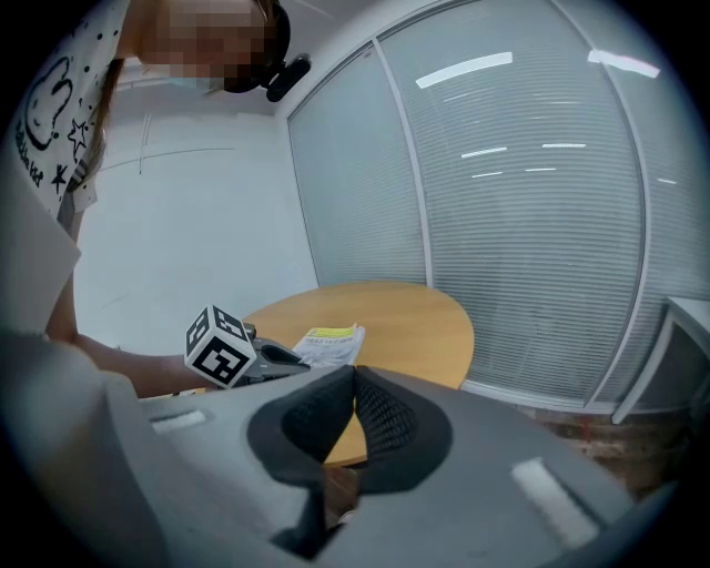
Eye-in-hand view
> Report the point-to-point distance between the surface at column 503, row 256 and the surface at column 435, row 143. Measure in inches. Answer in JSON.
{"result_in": 24.7}
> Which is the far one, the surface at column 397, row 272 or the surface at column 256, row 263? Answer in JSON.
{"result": "surface at column 256, row 263"}
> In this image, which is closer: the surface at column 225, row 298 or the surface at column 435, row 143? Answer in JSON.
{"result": "surface at column 435, row 143"}
